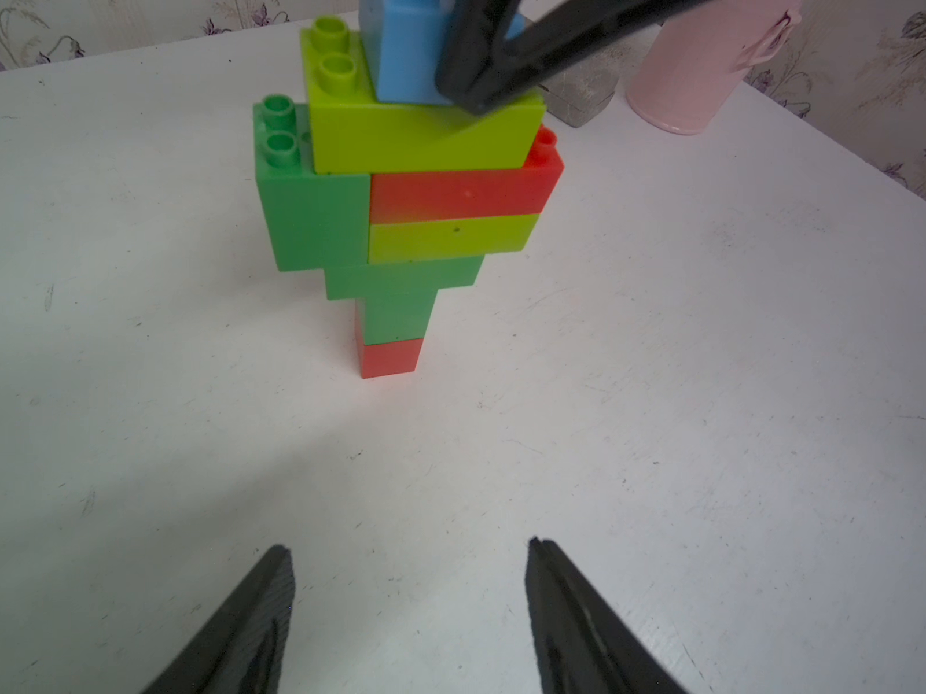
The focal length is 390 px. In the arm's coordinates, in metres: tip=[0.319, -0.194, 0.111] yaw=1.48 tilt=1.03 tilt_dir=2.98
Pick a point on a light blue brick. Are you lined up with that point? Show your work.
Light blue brick: pixel (408, 53)
Where the gripper would land, going straight down: (391, 579)
Error right in the picture ≈ -0.009 m (measured in the arm's xy plane; from this camera angle, the point appears right of the landing spot)
Error up in the picture ≈ 0.080 m
Picture right, in the arm's axes = (cos(yaw), sin(yaw)) = (cos(1.48), sin(1.48)) = (0.091, 0.996)
Picture up, in the arm's axes = (-sin(yaw), cos(yaw)) = (-0.996, 0.091)
Move = error right × picture right + error up × picture up = -0.009 × (0.091, 0.996) + 0.080 × (-0.996, 0.091) = (-0.080, -0.002) m
New position = tip + move = (0.319, -0.194) + (-0.080, -0.002) = (0.239, -0.196) m
Distance to move = √((-0.080)² + (-0.002)²) = 0.080 m
Lined up (within 0.02 m)? 0.080 ≥ 0.02, so no
